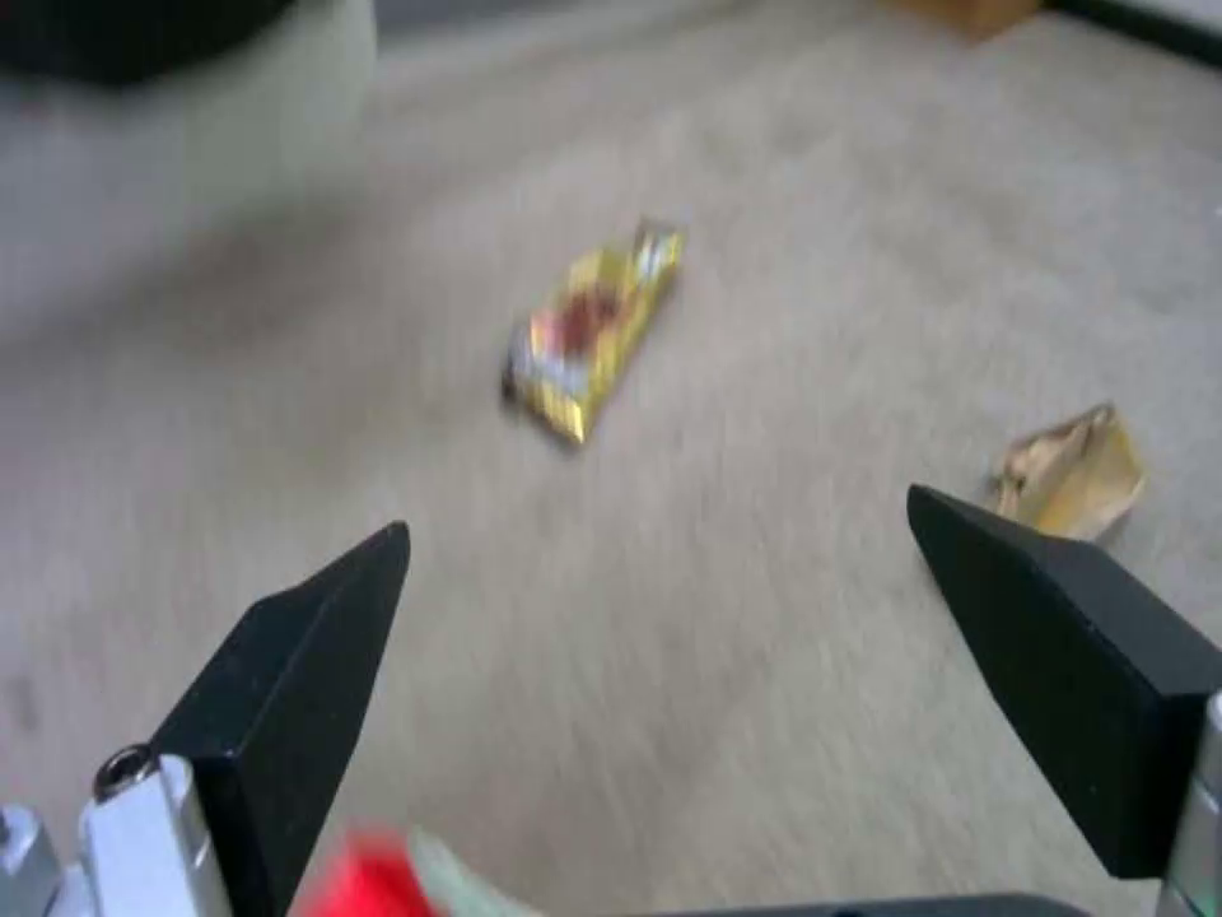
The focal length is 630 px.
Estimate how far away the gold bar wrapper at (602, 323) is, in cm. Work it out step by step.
True span: about 7.2 cm
Edge pixels: (554, 296), (639, 344)
Span in pixels = sqrt((639 - 554)^2 + (344 - 296)^2) = 98 px
Depth = focal length * true span / span in pixels = 630 * 7.2 / 98 = 46.3 cm
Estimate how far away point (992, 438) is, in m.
0.475
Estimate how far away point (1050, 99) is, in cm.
93.3
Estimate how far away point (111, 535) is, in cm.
35.3
